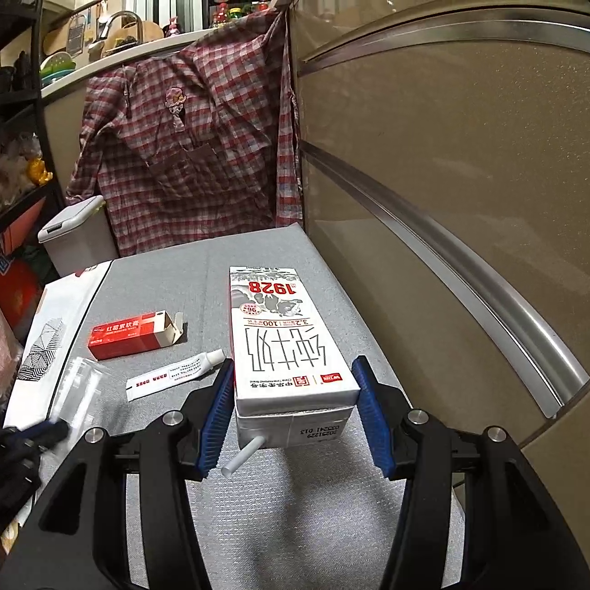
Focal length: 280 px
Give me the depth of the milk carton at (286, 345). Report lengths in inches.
about 5 in
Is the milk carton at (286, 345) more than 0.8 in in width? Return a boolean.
true
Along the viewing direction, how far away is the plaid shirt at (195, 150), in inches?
about 26 in
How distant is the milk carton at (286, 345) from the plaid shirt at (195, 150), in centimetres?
about 74 cm
